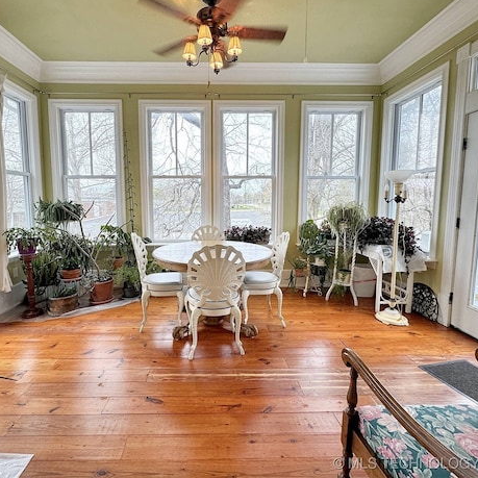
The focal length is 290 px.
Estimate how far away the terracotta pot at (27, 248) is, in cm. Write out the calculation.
Opposite edges: (16, 244), (37, 244)
Physical size ≈ 21.7 cm
Size in pixels = 37 - 16 = 21 px
Depth = focal length * physical size / size in pixels = 290 * 21.7 / 21 = 299.7 cm
